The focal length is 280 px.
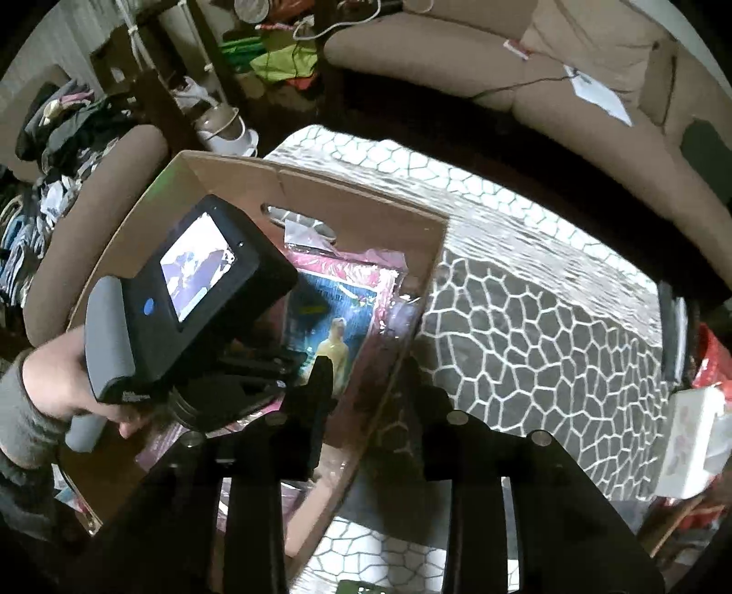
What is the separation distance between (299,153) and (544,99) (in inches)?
24.03

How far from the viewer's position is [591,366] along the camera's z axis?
0.243 meters

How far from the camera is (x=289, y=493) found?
210 mm

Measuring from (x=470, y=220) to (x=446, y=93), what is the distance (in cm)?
54.8

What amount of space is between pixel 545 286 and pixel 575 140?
52.3cm

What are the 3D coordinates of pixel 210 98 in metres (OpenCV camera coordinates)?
(-0.561, -0.731, 0.727)

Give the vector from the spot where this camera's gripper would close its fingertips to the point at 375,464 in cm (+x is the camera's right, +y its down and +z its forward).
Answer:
(1.1, 12.4, 10.7)

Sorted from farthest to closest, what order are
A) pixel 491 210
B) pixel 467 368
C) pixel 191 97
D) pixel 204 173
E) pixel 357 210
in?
pixel 191 97, pixel 491 210, pixel 467 368, pixel 204 173, pixel 357 210

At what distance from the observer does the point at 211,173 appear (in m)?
0.212

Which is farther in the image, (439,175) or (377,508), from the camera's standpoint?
(439,175)

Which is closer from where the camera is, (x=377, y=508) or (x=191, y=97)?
(x=377, y=508)

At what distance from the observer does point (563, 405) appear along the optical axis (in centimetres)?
23.4

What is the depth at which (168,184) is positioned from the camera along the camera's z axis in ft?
0.665

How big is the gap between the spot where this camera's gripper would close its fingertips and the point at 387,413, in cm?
14.6

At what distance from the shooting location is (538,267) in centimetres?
29.0

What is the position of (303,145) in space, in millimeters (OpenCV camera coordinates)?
(-92, -235, 383)

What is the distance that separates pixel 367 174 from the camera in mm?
350

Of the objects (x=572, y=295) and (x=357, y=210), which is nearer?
(x=357, y=210)

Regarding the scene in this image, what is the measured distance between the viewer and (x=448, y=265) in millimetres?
299

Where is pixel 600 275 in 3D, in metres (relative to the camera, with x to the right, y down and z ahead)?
(0.320, -0.029, 0.278)

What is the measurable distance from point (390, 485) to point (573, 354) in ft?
0.801

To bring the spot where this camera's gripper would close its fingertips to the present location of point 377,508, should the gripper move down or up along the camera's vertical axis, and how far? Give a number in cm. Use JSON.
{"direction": "down", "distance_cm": 17.1}

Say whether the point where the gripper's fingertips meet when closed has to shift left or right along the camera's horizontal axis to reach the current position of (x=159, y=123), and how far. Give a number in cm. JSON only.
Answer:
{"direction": "left", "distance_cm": 54.1}

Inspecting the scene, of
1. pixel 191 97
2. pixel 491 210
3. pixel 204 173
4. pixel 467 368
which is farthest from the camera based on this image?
pixel 191 97

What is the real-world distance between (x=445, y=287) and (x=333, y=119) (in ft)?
2.892

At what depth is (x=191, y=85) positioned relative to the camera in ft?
2.345

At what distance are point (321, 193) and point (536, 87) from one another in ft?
2.341
